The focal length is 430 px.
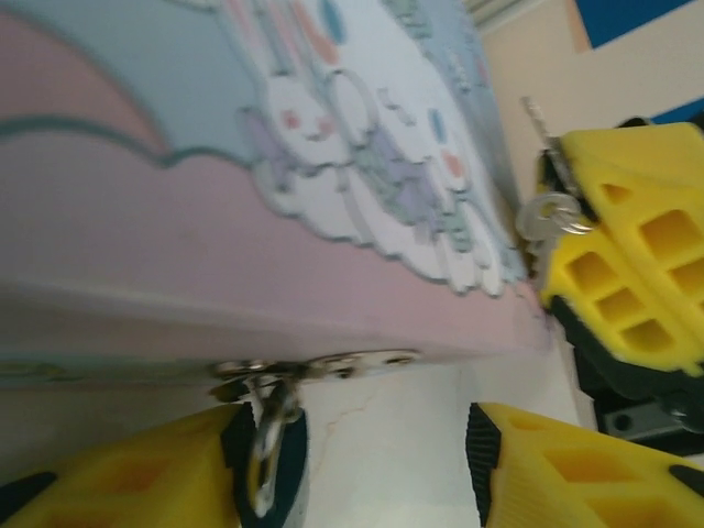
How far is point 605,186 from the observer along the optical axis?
0.330ft

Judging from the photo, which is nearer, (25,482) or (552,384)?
(25,482)

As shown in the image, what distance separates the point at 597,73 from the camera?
0.53 metres

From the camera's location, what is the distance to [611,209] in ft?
0.33

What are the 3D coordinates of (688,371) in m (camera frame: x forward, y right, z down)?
(0.110, 0.086, 0.028)

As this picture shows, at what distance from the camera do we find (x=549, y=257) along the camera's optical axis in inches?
4.45

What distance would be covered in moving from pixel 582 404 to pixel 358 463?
17.52 inches

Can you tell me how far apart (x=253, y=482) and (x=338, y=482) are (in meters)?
0.07

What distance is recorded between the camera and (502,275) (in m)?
0.10

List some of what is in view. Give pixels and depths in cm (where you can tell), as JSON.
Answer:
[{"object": "padlock", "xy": [268, 442], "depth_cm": 7.6}, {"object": "key", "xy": [547, 217], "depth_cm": 10.9}, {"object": "hasp", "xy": [330, 363]}]

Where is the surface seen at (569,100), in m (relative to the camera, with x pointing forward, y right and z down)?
(0.544, 0.275, -0.206)

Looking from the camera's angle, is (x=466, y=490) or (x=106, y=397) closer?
(x=106, y=397)

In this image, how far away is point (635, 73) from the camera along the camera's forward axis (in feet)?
1.66

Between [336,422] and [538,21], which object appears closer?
[336,422]

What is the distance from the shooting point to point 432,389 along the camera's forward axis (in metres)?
0.21

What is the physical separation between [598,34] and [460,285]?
2.010ft

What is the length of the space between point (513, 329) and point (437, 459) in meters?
0.13

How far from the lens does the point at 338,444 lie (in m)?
0.15
